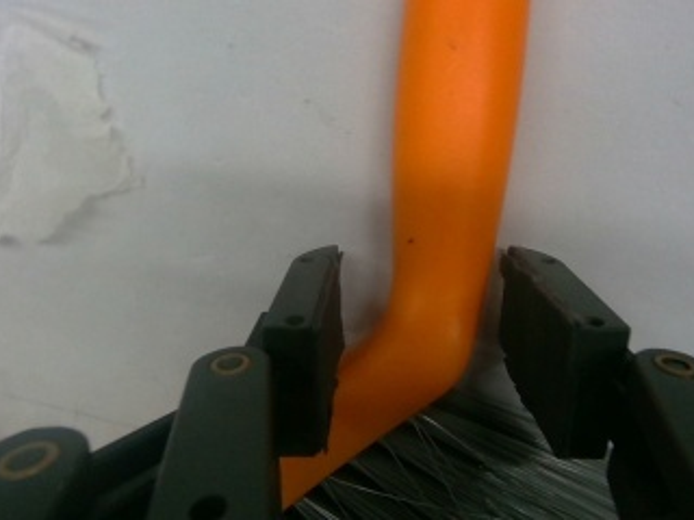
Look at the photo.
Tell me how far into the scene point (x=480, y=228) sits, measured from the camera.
In camera coordinates, point (x=480, y=228) has a depth of 9.1 centimetres.

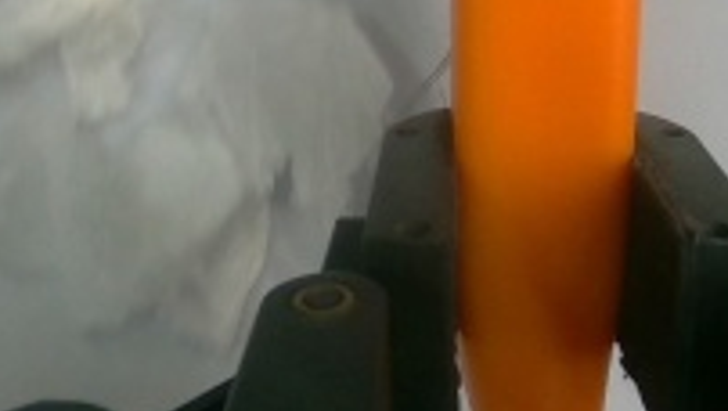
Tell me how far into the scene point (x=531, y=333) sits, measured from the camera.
In camera coordinates, point (x=531, y=333) has a depth of 9.4 centimetres.

